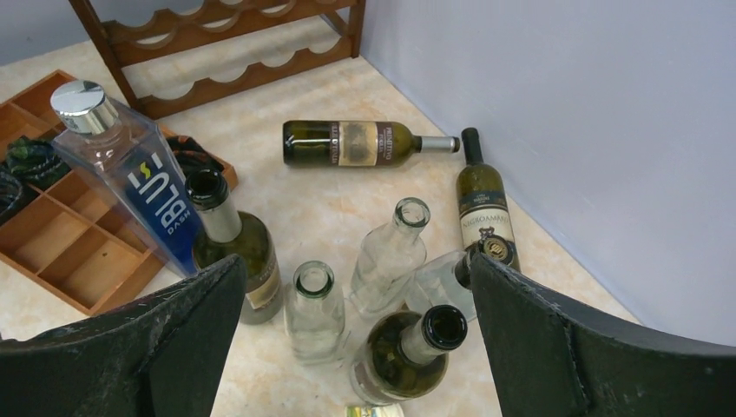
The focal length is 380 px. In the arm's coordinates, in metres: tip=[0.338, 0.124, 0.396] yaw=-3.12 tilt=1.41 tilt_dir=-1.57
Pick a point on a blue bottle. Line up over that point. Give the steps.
Blue bottle: pixel (111, 145)
Going straight down, the gripper lands at: (314, 381)
Error right in the picture ≈ -0.174 m
Error up in the picture ≈ 0.128 m
Picture right, in the arm's axes = (cos(yaw), sin(yaw)) = (cos(-3.12), sin(-3.12)) = (-1.000, -0.022)
Picture up, in the arm's axes = (-sin(yaw), cos(yaw)) = (0.022, -1.000)
Move = error right × picture right + error up × picture up = -0.174 × (-1.000, -0.022) + 0.128 × (0.022, -1.000) = (0.177, -0.124) m
New position = tip + move = (0.338, 0.124) + (0.177, -0.124) = (0.515, 0.000) m
Length of the move = √(0.177² + (-0.124)²) = 0.216 m
Lined up before the move (within 0.02 m)? 0.216 ≥ 0.02, so no
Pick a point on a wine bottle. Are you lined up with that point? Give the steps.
Wine bottle: pixel (323, 142)
Going straight down, the gripper lands at: (314, 381)
Error right in the picture ≈ -0.013 m, ignoring height (the point only appears right of the landing spot because of the viewpoint)
Error up in the picture ≈ 0.326 m
Picture right, in the arm's axes = (cos(yaw), sin(yaw)) = (cos(-3.12), sin(-3.12)) = (-1.000, -0.022)
Picture up, in the arm's axes = (-sin(yaw), cos(yaw)) = (0.022, -1.000)
Move = error right × picture right + error up × picture up = -0.013 × (-1.000, -0.022) + 0.326 × (0.022, -1.000) = (0.020, -0.326) m
New position = tip + move = (0.338, 0.124) + (0.020, -0.326) = (0.358, -0.202) m
Length of the move = √(0.020² + (-0.326)²) = 0.327 m
Lined up (within 0.02 m)? 0.327 ≥ 0.02, so no
